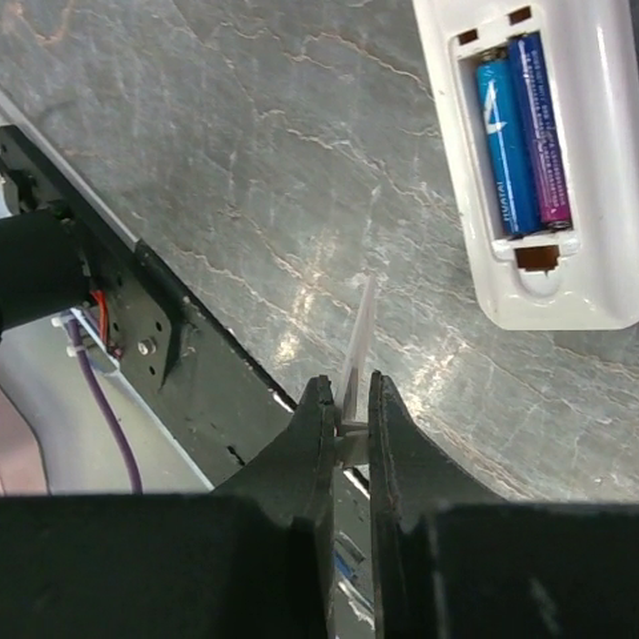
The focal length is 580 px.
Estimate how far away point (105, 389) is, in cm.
43.3
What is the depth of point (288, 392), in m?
0.28
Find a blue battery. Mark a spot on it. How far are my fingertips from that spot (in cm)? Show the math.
Where the fingertips would meet: at (355, 387), depth ≈ 14.9 cm
Blue battery: at (494, 73), depth ≈ 13.6 cm
Ahead = object depth − fingertip depth = 13.6 − 14.9 = -1.3 cm
Right of the fingertips ≈ 3.3 cm
Down from the fingertips ≈ -7.6 cm
Total distance = √(ahead² + right² + down²) = √((-1.3)² + 3.3² + (-7.6)²) = 8.4 cm
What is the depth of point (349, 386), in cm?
13.2
